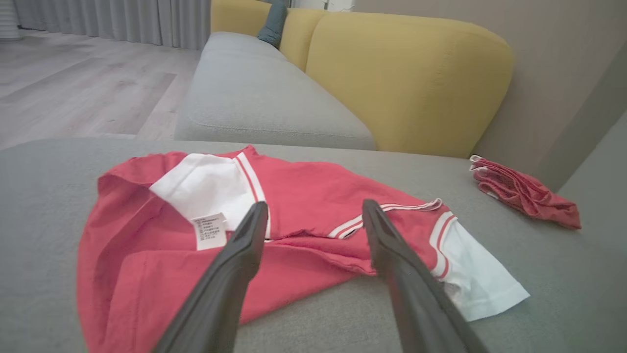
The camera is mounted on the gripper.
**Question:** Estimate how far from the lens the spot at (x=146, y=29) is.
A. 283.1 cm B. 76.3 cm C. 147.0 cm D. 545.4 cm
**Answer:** A. 283.1 cm

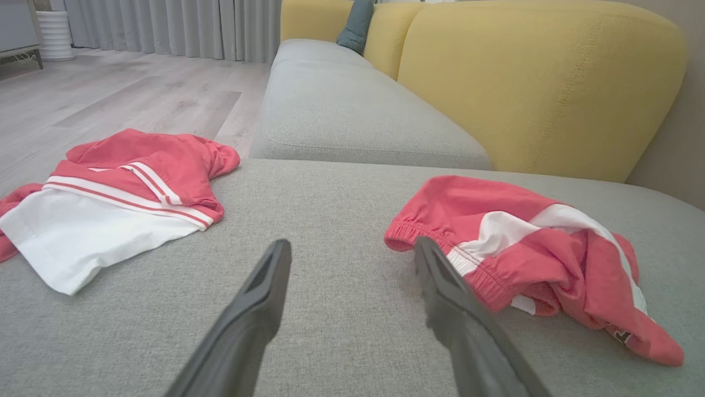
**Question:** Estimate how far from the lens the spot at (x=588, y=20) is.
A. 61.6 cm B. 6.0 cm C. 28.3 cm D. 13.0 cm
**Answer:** A. 61.6 cm

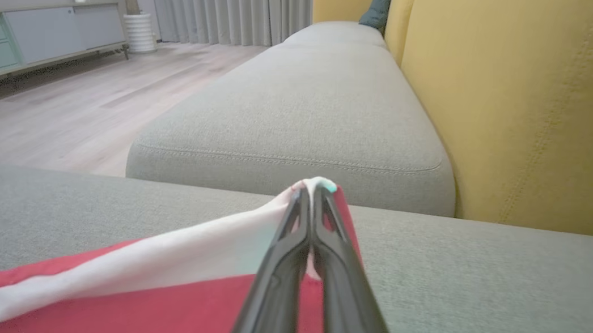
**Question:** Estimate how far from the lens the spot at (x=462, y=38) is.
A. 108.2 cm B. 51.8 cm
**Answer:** B. 51.8 cm

